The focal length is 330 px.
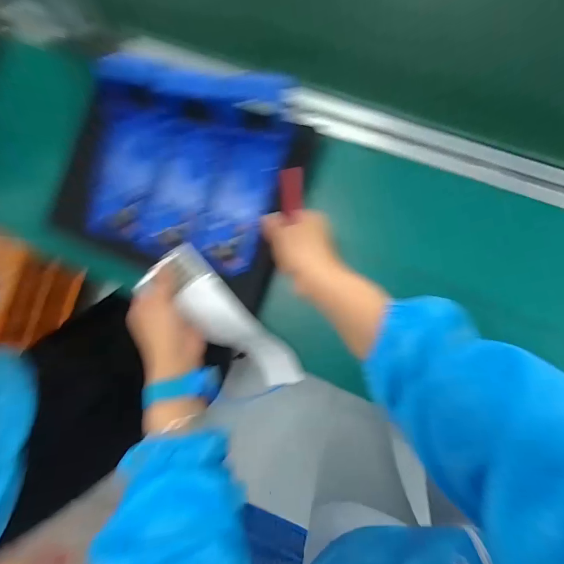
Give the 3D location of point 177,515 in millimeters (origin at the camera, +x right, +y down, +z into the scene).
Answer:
(-88, 196, 281)

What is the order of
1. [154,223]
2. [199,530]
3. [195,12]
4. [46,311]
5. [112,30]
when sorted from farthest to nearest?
1. [46,311]
2. [195,12]
3. [112,30]
4. [154,223]
5. [199,530]

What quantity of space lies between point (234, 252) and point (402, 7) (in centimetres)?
48.4

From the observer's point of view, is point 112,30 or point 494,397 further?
point 112,30

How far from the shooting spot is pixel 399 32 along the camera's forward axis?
548 millimetres

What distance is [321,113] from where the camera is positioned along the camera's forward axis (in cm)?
40.3

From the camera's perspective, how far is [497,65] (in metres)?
0.475

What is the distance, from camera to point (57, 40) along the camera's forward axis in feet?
1.468

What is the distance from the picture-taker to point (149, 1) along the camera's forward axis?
52.5 centimetres

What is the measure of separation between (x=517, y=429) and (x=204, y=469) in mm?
251

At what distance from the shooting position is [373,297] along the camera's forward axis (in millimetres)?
294

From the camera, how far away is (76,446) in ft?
1.811

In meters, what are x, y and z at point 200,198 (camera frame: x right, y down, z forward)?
(-0.109, -0.112, 0.445)

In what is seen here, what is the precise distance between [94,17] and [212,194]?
1.082 ft

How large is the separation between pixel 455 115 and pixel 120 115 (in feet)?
1.661

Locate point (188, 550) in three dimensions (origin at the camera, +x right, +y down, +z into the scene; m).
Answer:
(-0.076, 0.218, 0.271)

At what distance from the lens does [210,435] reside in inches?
12.76

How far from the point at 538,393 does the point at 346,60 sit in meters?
0.621

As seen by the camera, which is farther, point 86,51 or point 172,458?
point 86,51

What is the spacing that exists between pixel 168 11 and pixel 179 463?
2.151ft

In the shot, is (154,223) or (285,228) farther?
(154,223)

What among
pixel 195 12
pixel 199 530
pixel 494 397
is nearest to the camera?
pixel 494 397

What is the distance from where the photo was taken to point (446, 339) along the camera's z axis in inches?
9.59
